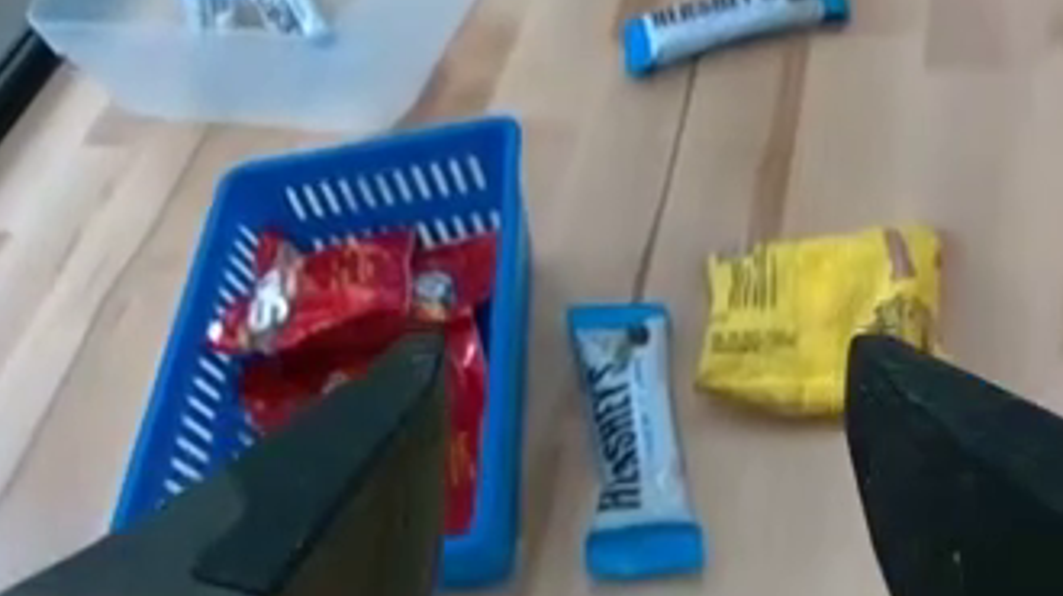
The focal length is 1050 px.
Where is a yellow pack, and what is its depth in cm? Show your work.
Position in the image: (823, 288)
Opposite edges: (710, 320), (935, 320)
Span in the image = 935 - 710 = 225 px
Physical span ~ 6.6 cm
Depth = focal length * physical span / span in the image = 1050 * 6.6 / 225 = 30.8 cm
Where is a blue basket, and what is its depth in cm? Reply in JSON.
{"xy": [430, 182], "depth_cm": 36.9}
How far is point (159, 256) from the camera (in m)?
0.444
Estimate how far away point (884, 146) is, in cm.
37.3
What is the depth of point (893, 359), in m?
0.097
